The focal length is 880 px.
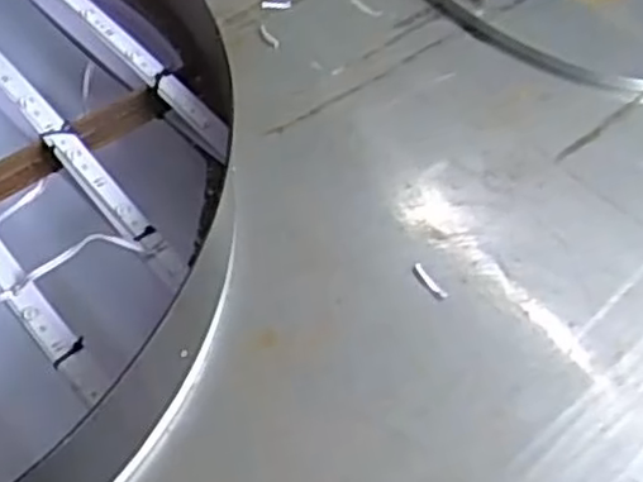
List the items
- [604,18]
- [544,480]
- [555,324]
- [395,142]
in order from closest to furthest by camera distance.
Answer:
[544,480] < [555,324] < [395,142] < [604,18]

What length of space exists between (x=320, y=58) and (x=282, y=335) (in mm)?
410

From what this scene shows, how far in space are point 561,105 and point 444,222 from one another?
249mm

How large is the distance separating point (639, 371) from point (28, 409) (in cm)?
57.8

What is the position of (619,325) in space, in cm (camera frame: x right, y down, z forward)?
(30.6, 8.6, 90.8)

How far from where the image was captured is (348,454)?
79.4 centimetres

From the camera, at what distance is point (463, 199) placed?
981 millimetres

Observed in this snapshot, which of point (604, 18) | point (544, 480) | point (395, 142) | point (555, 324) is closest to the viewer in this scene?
point (544, 480)

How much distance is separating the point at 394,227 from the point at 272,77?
0.855 ft

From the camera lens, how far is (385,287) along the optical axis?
0.905 m

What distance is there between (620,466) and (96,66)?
2.190ft

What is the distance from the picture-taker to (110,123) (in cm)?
87.6

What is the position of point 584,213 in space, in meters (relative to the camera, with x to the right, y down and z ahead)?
(0.294, -0.032, 0.985)

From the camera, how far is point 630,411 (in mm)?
854

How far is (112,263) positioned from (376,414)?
1.002 feet

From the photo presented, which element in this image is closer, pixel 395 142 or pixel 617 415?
pixel 617 415

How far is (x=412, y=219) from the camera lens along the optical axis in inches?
38.09

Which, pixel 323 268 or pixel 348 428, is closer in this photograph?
pixel 348 428

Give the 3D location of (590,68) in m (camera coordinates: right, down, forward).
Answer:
(0.356, -0.228, 1.153)

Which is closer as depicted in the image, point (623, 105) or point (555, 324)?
point (555, 324)

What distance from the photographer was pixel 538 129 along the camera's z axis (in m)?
1.056

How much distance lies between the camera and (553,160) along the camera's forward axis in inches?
40.97

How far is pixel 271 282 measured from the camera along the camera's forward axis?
90.6cm
